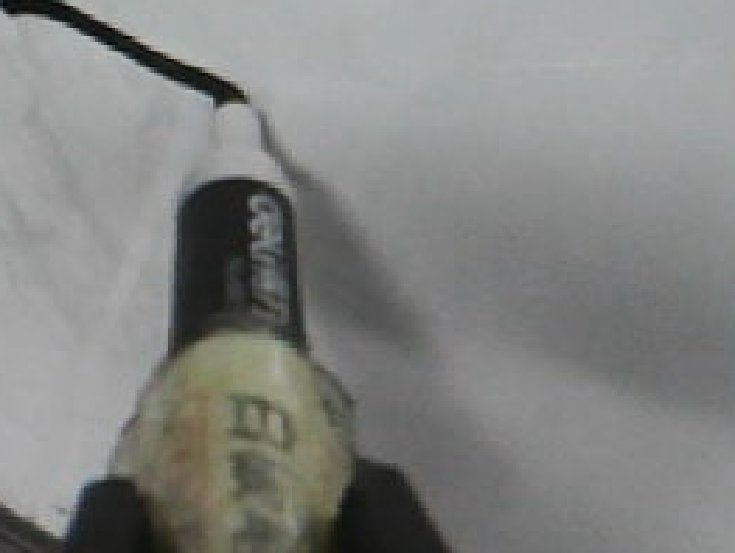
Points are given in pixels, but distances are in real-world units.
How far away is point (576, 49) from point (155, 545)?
0.080 meters

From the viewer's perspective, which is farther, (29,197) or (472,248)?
(29,197)

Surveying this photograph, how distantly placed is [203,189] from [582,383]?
0.056 metres

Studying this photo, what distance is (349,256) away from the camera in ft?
0.612

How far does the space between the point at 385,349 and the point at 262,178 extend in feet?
0.135

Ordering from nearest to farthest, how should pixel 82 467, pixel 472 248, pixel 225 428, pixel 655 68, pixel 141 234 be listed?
pixel 225 428 → pixel 655 68 → pixel 472 248 → pixel 141 234 → pixel 82 467

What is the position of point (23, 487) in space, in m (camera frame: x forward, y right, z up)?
(0.239, -0.060, -0.037)

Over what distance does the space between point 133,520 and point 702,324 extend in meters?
0.085

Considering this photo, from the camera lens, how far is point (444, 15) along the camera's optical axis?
0.540ft

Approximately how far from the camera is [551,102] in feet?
0.537

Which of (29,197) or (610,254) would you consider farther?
(29,197)

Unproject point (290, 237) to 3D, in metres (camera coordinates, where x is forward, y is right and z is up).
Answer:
(0.154, -0.009, 0.004)

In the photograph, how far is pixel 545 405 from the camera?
182 millimetres

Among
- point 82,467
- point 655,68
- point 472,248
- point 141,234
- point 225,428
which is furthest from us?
point 82,467

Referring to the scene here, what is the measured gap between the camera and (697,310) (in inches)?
6.58

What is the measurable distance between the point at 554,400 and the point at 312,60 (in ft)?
0.176

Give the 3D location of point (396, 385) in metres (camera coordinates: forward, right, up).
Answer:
(0.192, 0.004, -0.015)

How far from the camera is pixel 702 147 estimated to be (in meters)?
0.158

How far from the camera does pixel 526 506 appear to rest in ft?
0.626

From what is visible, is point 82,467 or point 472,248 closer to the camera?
point 472,248

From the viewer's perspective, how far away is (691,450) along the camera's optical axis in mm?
175

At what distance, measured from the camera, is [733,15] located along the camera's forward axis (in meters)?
0.150

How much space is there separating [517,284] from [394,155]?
0.074ft
